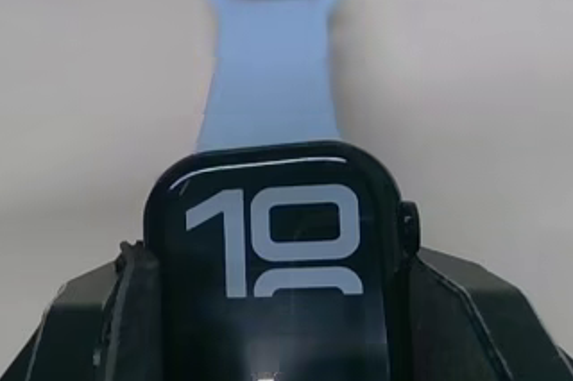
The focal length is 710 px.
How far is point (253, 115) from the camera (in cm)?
12.0
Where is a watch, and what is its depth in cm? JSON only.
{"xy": [283, 235], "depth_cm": 9.5}
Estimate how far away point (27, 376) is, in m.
0.067
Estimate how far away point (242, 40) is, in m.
0.135
